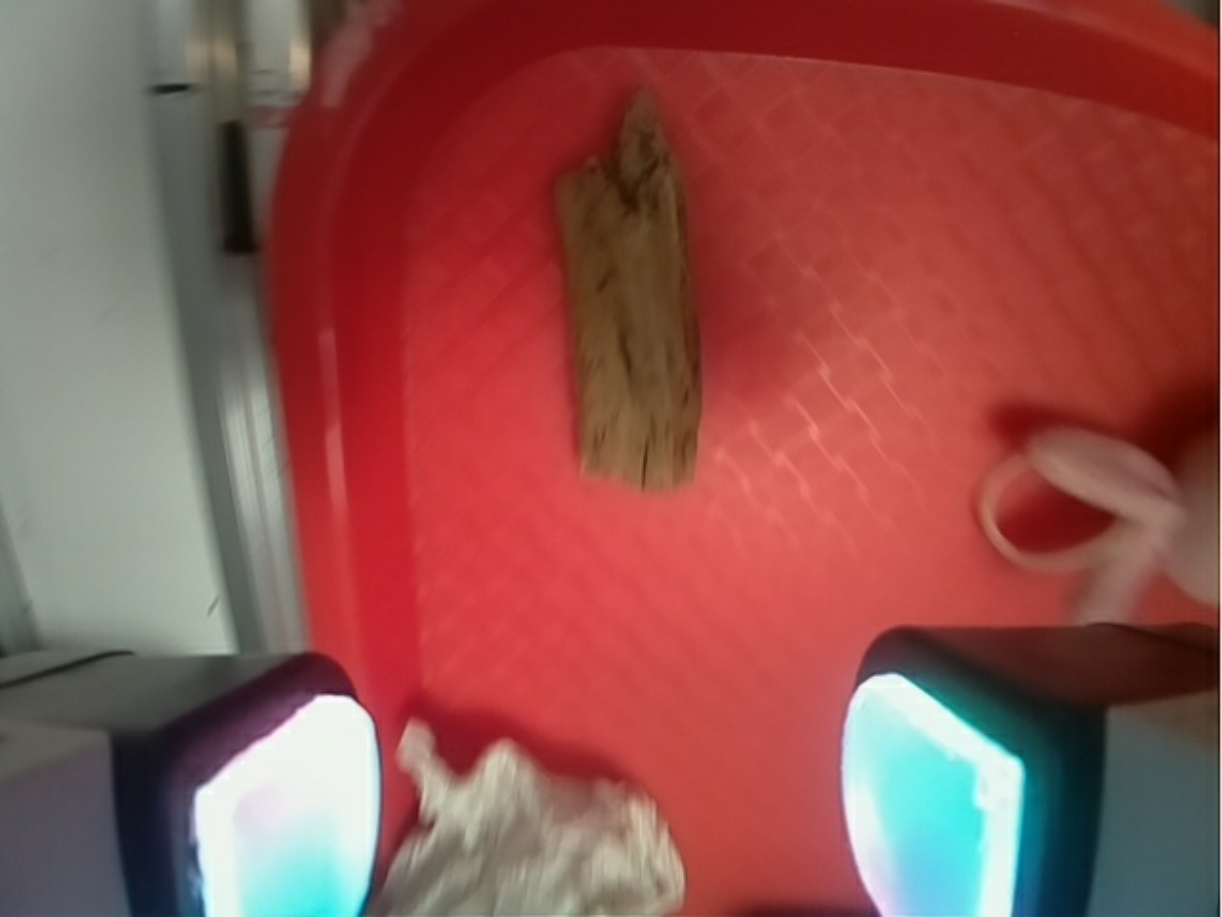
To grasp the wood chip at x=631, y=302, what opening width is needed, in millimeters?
roughly 23 millimeters
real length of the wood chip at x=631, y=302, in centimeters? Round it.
It's 7 centimeters long.
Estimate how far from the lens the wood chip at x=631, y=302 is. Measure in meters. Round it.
About 0.11 meters.
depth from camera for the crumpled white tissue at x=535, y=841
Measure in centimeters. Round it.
I'd estimate 14 centimeters.
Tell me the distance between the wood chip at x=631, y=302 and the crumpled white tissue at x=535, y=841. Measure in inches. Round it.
5 inches or so.
